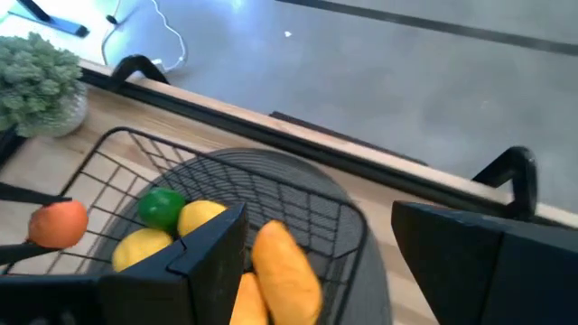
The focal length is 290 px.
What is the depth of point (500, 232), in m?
0.06
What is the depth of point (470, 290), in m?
0.07
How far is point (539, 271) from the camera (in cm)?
4.9
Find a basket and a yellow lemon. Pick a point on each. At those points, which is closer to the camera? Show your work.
Basket: pixel (135, 162), depth ~ 43.9 cm
Yellow lemon: pixel (200, 211), depth ~ 33.8 cm
Comparison: 33.8 < 43.9
Answer: yellow lemon
